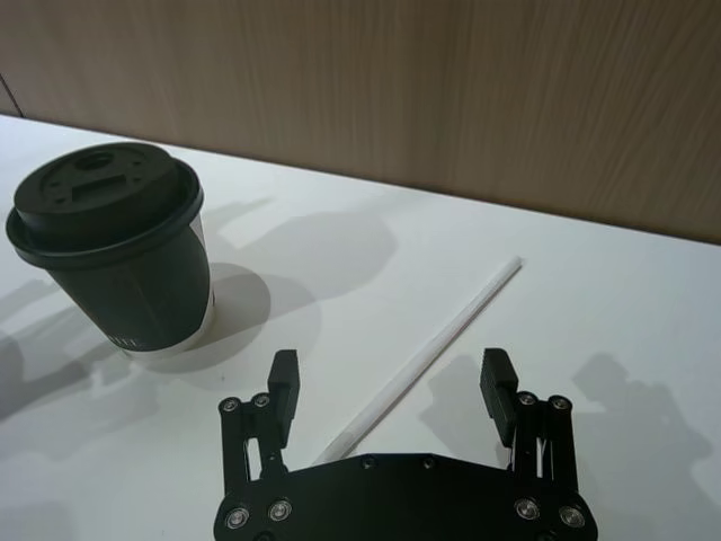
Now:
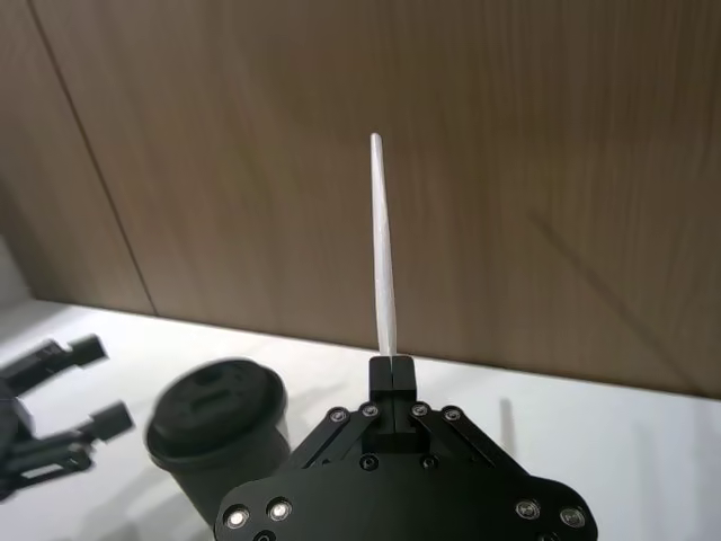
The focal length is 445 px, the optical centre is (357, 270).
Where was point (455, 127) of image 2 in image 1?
out of view
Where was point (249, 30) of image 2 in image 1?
out of view
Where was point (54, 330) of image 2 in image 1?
out of view
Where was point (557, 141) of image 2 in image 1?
out of view
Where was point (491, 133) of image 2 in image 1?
out of view
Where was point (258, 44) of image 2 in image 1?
out of view
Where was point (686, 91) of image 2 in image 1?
out of view
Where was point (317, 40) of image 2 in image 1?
out of view
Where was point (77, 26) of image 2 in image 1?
out of view
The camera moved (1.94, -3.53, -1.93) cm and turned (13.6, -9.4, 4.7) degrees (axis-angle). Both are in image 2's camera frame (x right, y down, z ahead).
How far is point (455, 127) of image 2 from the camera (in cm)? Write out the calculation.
Match in image 1: out of view, so can't triangulate
Depth ≈ 30.6 cm
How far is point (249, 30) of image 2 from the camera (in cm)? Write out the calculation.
Match in image 1: out of view, so can't triangulate
Depth ≈ 34.0 cm
